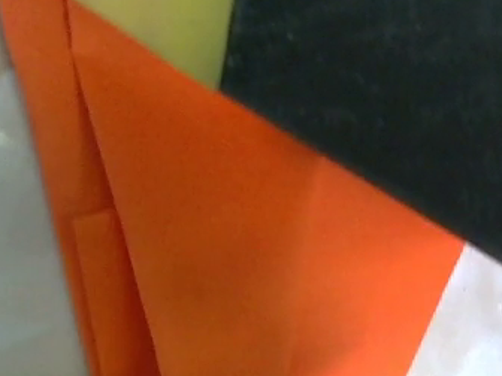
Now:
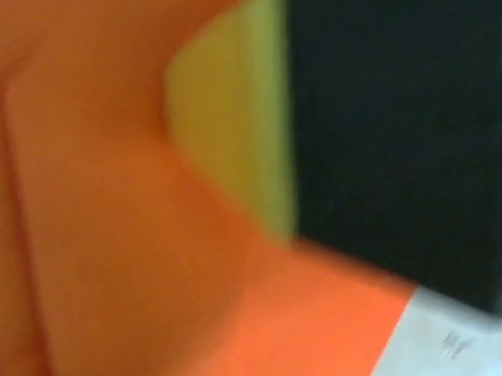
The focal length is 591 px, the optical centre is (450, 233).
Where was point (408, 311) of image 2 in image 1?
[475, 265]
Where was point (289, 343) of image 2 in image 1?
[364, 278]
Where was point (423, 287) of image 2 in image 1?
moved
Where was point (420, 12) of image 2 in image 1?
out of view
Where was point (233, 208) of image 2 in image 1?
hidden
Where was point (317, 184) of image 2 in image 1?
moved
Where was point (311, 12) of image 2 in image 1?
out of view
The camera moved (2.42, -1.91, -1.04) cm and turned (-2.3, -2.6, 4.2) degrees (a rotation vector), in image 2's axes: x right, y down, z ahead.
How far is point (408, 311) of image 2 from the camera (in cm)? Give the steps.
Match in image 1: (475, 265)
Lens distortion: small
Without the rotation = (475, 265) rotated by (2.3, 2.6, -4.2) degrees = (503, 238)
Disparity in x = 503 - 408 = 95 px
Pixels from centre = 503 - 450 = 53 px
Depth = (focal length * move right - pixels from centre * move ahead) / disparity = (591 * 2.42 - 53 * (-1.04)) / 95 = (1430.22 - (-55.12)) / 95 = 1485.34 / 95 = 15.6 cm
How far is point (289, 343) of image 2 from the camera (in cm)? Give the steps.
Match in image 1: (364, 278)
Lens distortion: small
Without the rotation = (364, 278) rotated by (2.3, 2.6, -4.2) degrees = (394, 259)
Disparity in x = 394 - 289 = 105 px
Pixels from centre = 394 - 450 = -56 px
Depth = (focal length * move right - pixels from centre * move ahead) / disparity = (591 * 2.42 - (-56) * (-1.04)) / 105 = (1430.22 - 58.24) / 105 = 1371.98 / 105 = 13.1 cm
